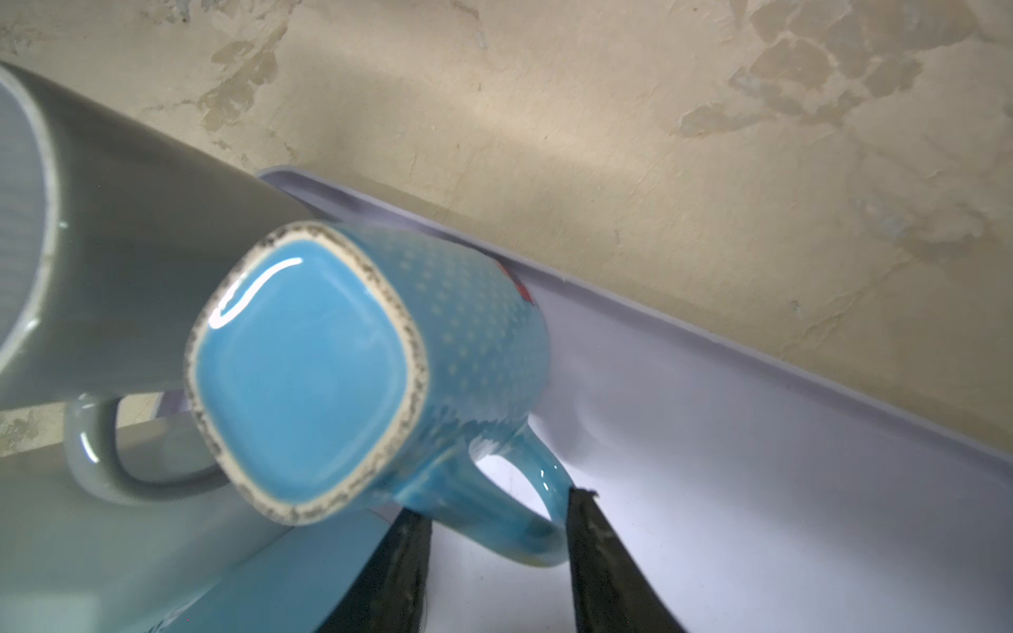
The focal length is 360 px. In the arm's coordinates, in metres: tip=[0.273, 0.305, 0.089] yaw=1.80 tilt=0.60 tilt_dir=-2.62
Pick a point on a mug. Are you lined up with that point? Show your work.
Mug: pixel (367, 348)
Going straight down, the gripper lands at: (527, 446)
Error right in the image ≈ -0.015 m
Error up in the image ≈ 0.041 m
Image right, in the arm's axes = (cos(yaw), sin(yaw)) = (cos(1.80), sin(1.80)) = (-0.227, 0.974)
Image up, in the arm's axes = (-sin(yaw), cos(yaw)) = (-0.974, -0.227)
Move = error right × image right + error up × image up = -0.015 × (-0.227, 0.974) + 0.041 × (-0.974, -0.227) = (-0.037, -0.024) m
Target = tip + move = (0.273, 0.305) + (-0.037, -0.024) = (0.236, 0.281) m
Length of the move = √((-0.037)² + (-0.024)²) = 0.044 m
Lined up (within 0.02 m)? 0.044 ≥ 0.02, so no
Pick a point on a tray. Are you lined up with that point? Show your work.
Tray: pixel (800, 508)
Going straight down, the gripper lands at: (527, 446)
Error right in the image ≈ 0.109 m
Error up in the image ≈ -0.018 m
Image right, in the arm's axes = (cos(yaw), sin(yaw)) = (cos(1.80), sin(1.80)) = (-0.227, 0.974)
Image up, in the arm's axes = (-sin(yaw), cos(yaw)) = (-0.974, -0.227)
Move = error right × image right + error up × image up = 0.109 × (-0.227, 0.974) + (-0.018) × (-0.974, -0.227) = (-0.007, 0.110) m
Target = tip + move = (0.273, 0.305) + (-0.007, 0.110) = (0.266, 0.415) m
Length of the move = √((-0.007)² + 0.110²) = 0.110 m
Lined up (within 0.02 m)? 0.110 ≥ 0.02, so no
